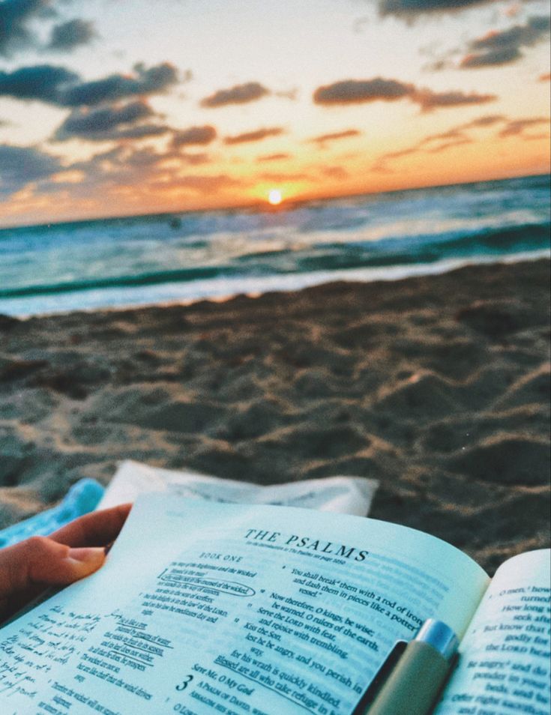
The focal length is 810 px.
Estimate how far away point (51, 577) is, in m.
0.34
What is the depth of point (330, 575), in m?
0.30
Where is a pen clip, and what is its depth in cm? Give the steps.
Pixel: (380, 677)
Endpoints: (356, 714), (403, 641)
Size in the image = √((403 − 356)² + (714 − 641)²) = 87 px
Physical size ≈ 2.8 cm
Distance = focal length × physical size ÷ size in the image = 810 × 2.8 ÷ 87 = 26.1 cm
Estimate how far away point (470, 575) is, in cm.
29.6
